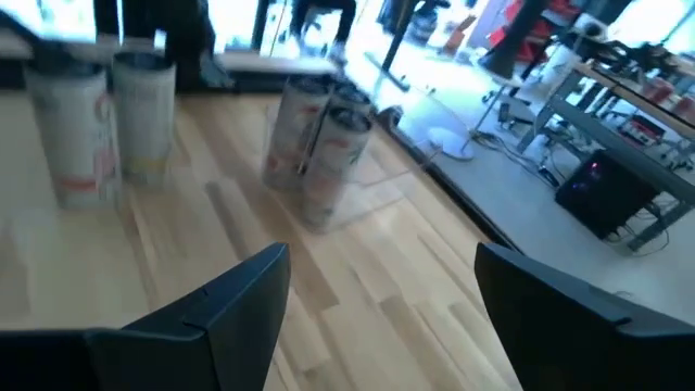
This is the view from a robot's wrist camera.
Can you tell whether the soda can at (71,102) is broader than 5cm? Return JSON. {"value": true}
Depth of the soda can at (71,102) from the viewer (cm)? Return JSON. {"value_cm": 30.3}
